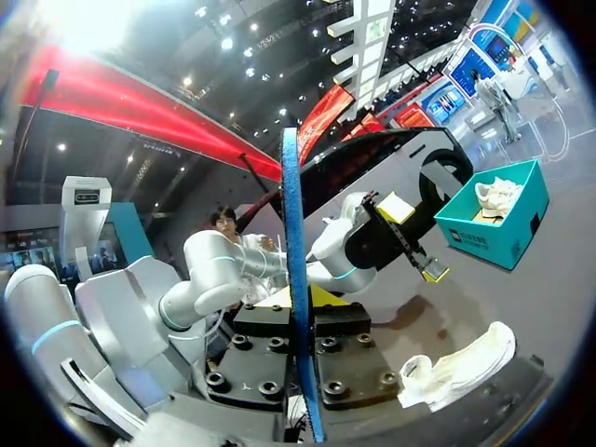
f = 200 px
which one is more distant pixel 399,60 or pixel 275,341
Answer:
Pixel 399,60
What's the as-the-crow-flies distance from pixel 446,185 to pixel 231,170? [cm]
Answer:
672cm
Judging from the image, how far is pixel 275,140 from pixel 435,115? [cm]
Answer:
626cm
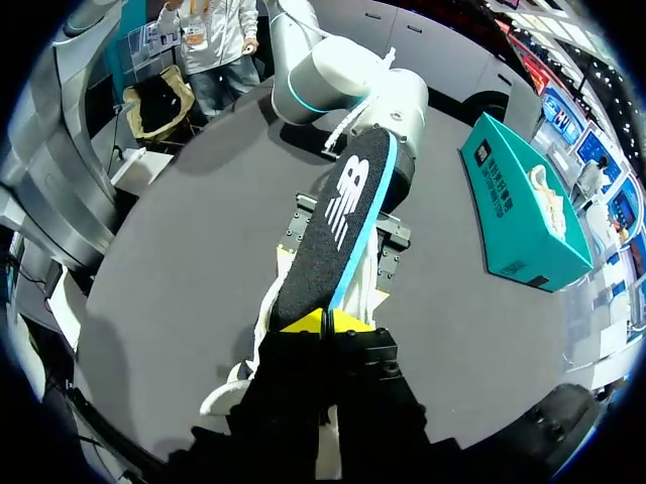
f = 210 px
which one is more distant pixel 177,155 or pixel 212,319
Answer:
Pixel 177,155
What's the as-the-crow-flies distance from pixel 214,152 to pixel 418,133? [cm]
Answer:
35cm
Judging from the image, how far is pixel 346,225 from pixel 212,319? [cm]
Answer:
19cm
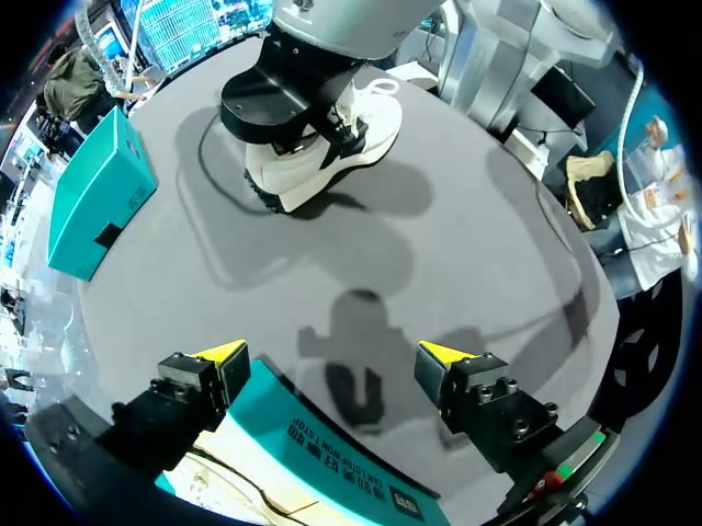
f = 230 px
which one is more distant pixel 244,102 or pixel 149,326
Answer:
Pixel 149,326
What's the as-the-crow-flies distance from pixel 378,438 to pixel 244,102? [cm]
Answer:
39cm
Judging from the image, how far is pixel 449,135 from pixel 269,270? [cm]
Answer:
41cm
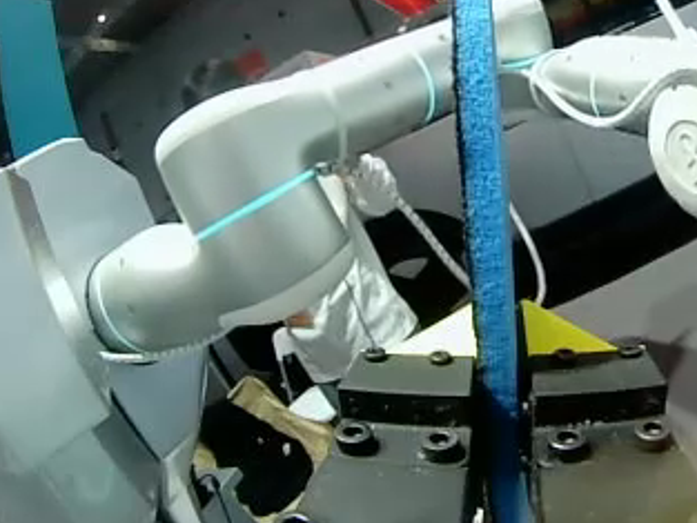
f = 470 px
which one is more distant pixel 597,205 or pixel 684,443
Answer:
Pixel 597,205
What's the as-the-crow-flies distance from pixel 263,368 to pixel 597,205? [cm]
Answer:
261cm
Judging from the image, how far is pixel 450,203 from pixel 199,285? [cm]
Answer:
243cm
